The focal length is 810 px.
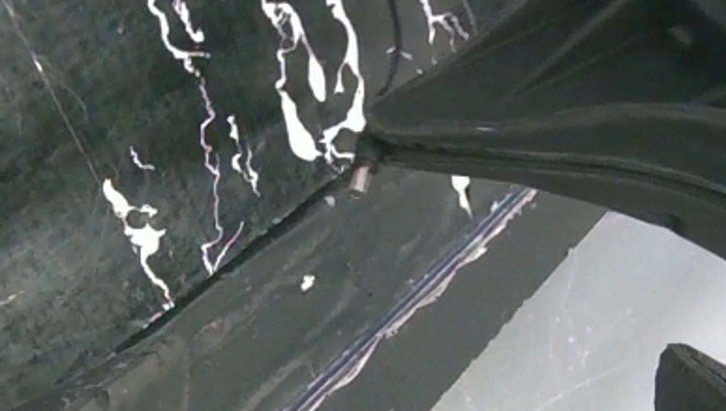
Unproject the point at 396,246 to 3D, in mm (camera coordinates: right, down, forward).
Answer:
(14, 17, 322)

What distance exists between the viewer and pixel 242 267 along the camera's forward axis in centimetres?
27.1

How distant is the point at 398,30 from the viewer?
11.82 inches

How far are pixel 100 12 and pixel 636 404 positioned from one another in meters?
0.437

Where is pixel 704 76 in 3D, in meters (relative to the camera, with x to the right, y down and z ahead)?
(0.076, -0.029, 0.177)

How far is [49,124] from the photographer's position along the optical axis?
8.44 inches

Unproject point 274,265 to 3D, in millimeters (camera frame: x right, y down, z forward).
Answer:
(-29, 21, 280)

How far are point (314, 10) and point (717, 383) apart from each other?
0.193m

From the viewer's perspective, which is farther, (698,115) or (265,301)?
(265,301)

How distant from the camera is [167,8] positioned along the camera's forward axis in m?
0.233

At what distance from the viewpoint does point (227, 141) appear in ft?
0.833

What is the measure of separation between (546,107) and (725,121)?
0.153ft

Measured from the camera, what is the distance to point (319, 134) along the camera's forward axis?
11.06 inches

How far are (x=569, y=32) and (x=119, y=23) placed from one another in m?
0.118

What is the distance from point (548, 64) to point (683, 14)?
0.033 m

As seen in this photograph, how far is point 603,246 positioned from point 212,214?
0.861 feet

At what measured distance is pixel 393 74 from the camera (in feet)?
0.989

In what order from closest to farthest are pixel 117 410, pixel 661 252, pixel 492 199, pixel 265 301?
pixel 117 410, pixel 265 301, pixel 492 199, pixel 661 252

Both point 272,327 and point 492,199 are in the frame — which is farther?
point 492,199

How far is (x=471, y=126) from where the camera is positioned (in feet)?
0.652

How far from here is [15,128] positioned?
20.9 cm

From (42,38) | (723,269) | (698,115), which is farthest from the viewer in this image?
(723,269)
